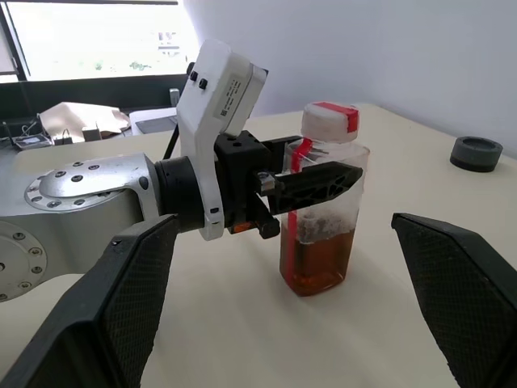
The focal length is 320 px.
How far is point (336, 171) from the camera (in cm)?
20.3
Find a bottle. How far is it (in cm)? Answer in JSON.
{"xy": [318, 232], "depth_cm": 23.6}
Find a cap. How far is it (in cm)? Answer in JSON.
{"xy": [327, 121], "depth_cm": 20.2}
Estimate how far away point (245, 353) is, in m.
0.233
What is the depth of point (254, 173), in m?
0.198
